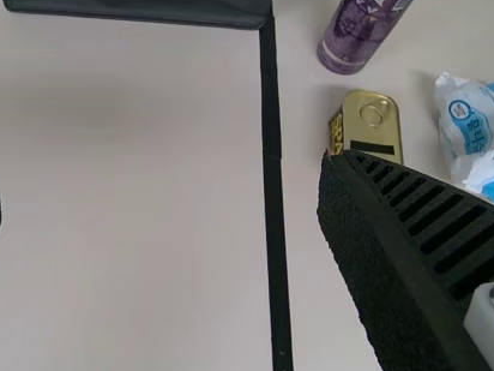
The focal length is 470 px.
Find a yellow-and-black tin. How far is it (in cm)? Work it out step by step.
Position in the image: (368, 125)
Endpoints: (330, 120), (399, 129)
Span in the image = sqrt((399 - 330)^2 + (129 - 120)^2) = 70 px
Physical span ≈ 6.4 cm
Depth = focal length * physical span / span in the image = 470 * 6.4 / 70 = 43.0 cm
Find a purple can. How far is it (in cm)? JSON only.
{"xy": [368, 10], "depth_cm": 42.8}
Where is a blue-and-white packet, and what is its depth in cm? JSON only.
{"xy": [489, 141], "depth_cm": 43.6}
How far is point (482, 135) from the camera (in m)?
0.449
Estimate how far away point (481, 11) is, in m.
0.581
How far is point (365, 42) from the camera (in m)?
0.471
